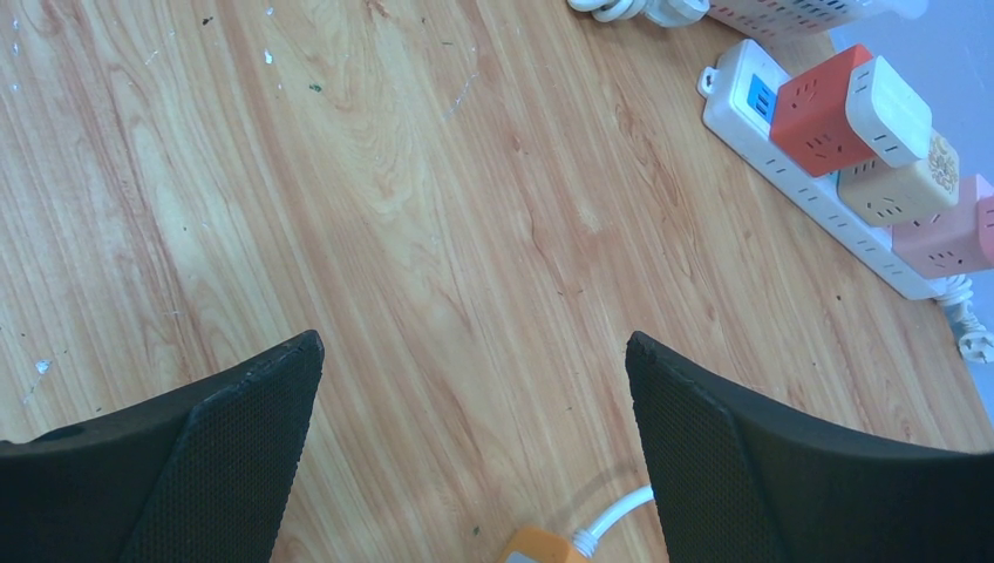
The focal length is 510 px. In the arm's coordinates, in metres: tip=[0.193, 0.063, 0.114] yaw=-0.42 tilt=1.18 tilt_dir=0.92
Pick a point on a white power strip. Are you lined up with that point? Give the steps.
White power strip: at (740, 85)
Going straight down, the gripper lands at: (371, 368)
Gap right in the image ≈ 0.257 m
Gap up in the image ≈ 0.218 m
Image right, in the arm's axes = (cos(yaw), sin(yaw)) = (cos(-0.42), sin(-0.42)) = (0.913, -0.408)
Image up, in the arm's axes = (-sin(yaw), cos(yaw)) = (0.408, 0.913)
Move = gap right · image right + gap up · image up = 0.257 · (0.913, -0.408) + 0.218 · (0.408, 0.913) = (0.324, 0.094) m
New position = tip + move = (0.193, 0.063) + (0.324, 0.094) = (0.517, 0.157) m
Length of the move = √(0.324² + 0.094²) = 0.337 m
Lined up (within 0.02 m)? 0.337 ≥ 0.02, so no
